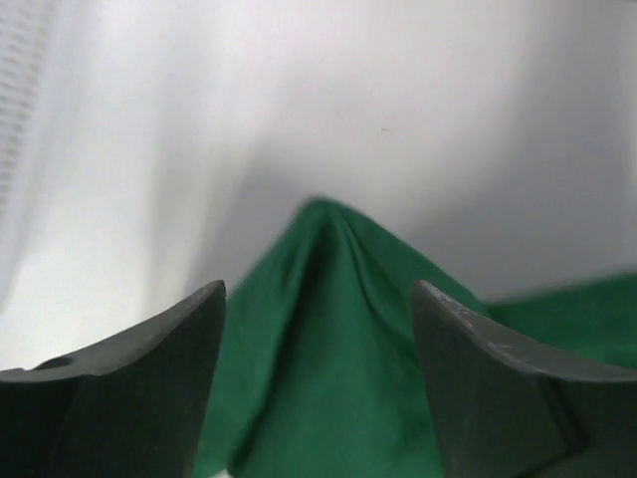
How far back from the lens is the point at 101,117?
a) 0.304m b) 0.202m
a
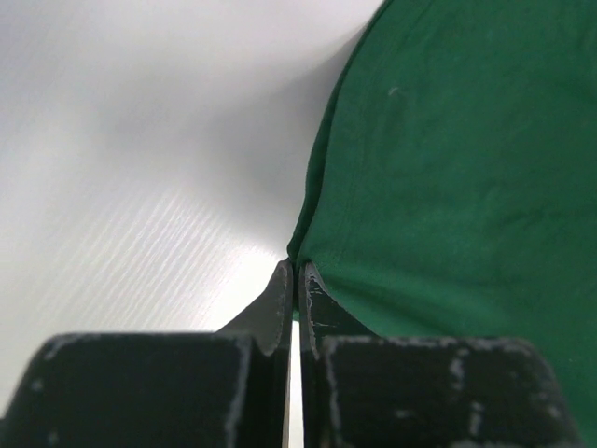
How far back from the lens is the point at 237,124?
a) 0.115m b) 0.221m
b
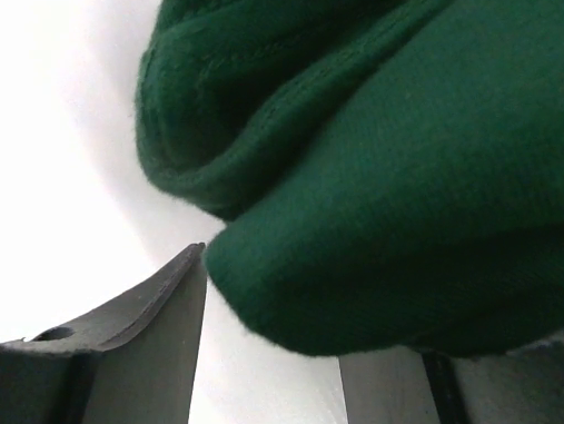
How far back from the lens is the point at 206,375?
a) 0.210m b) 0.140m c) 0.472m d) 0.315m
a
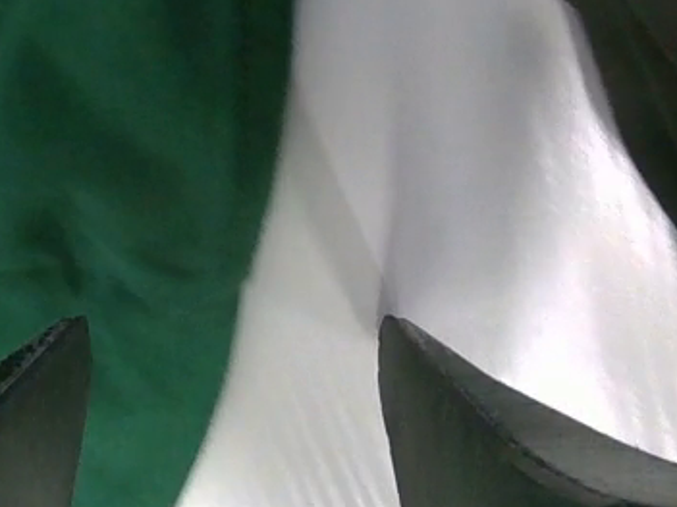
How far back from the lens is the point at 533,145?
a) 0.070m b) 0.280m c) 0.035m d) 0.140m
d
